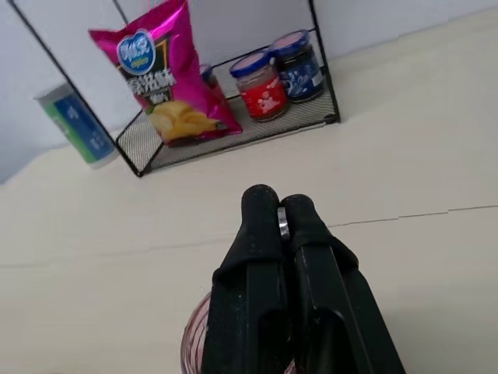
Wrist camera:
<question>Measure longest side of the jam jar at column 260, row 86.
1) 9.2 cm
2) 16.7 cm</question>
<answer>1)</answer>
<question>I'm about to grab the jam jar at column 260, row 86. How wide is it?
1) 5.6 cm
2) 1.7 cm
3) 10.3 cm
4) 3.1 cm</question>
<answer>1)</answer>
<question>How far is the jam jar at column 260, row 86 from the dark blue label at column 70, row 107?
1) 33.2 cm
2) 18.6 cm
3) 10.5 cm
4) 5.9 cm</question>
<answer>1)</answer>
